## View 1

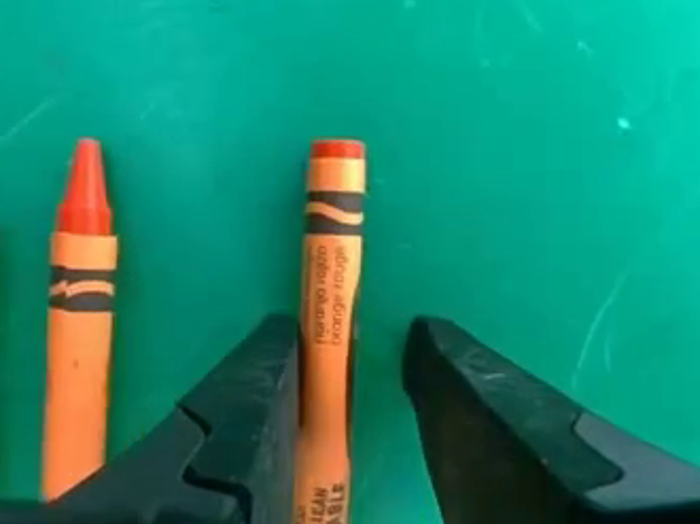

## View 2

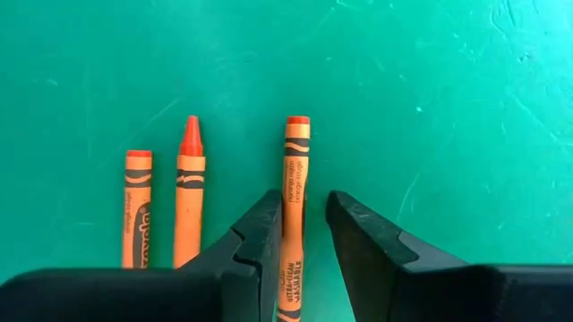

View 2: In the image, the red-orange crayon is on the left.
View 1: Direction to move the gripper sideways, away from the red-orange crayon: right.
